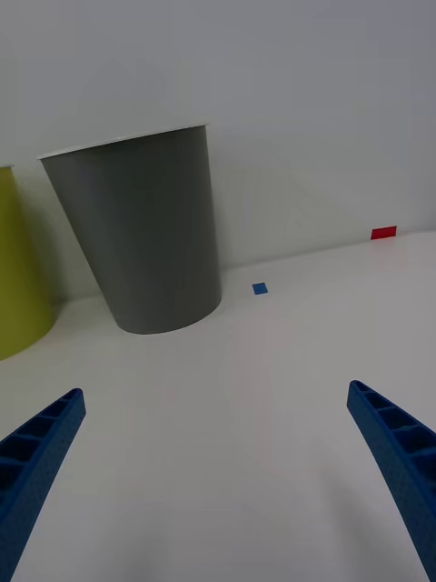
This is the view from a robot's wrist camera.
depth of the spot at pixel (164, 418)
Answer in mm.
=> ~310mm
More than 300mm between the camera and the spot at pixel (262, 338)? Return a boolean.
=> true
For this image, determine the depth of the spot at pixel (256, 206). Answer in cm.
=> ~58.1cm
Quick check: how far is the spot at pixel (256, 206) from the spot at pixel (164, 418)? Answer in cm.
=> ~38.5cm
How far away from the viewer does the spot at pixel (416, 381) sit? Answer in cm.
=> ~29.7cm
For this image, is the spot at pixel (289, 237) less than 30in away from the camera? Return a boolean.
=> true
